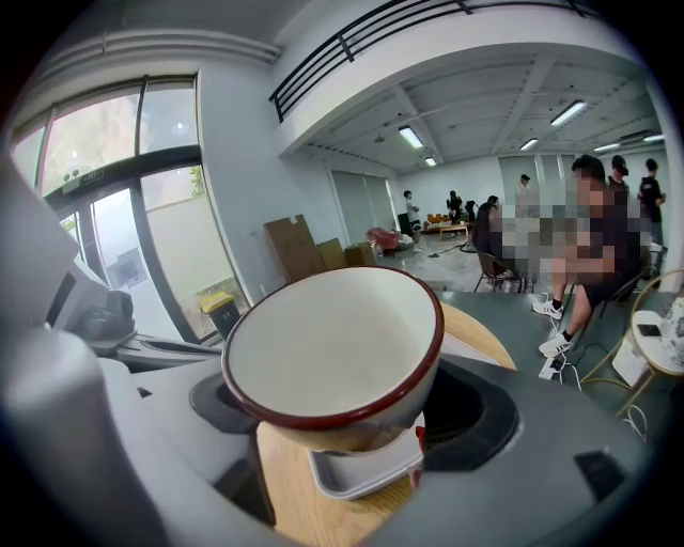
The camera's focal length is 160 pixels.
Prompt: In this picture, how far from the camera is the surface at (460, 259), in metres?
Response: 2.985 metres

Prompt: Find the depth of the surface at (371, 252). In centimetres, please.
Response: 345.4 centimetres

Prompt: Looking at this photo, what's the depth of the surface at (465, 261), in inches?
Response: 110.6 inches

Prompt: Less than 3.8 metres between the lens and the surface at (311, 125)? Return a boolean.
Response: true

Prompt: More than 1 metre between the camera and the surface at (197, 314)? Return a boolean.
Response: true

